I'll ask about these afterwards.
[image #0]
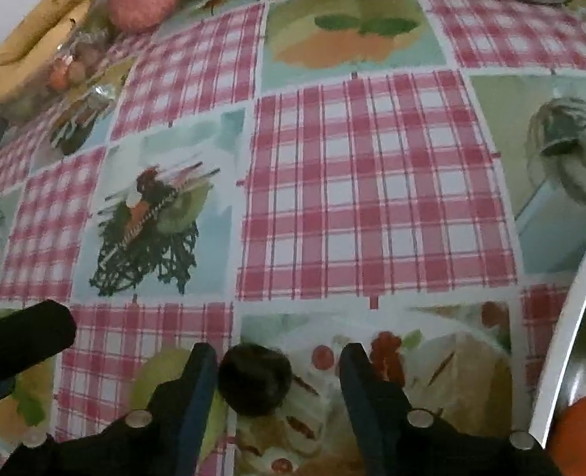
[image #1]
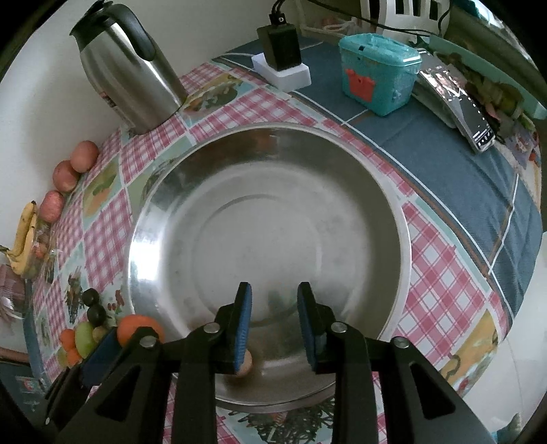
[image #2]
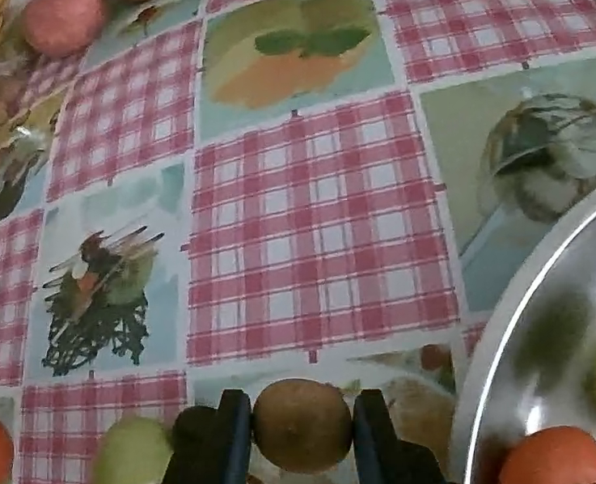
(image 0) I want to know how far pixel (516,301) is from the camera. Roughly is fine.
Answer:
12 cm
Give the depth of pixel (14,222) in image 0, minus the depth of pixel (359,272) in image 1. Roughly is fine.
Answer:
11 cm
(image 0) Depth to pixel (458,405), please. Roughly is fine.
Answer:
11 cm
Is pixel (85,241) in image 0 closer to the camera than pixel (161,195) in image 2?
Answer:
yes
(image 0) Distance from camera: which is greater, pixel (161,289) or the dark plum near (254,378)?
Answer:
pixel (161,289)
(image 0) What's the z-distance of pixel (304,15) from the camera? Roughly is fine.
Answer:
23 cm
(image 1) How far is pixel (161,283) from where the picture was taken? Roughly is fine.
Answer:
18 cm
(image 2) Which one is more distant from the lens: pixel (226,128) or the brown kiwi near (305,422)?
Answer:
pixel (226,128)
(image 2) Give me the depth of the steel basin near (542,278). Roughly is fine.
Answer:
15 cm
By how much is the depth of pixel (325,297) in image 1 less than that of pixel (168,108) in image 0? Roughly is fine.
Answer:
8 cm
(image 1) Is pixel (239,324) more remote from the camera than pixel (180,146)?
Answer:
no
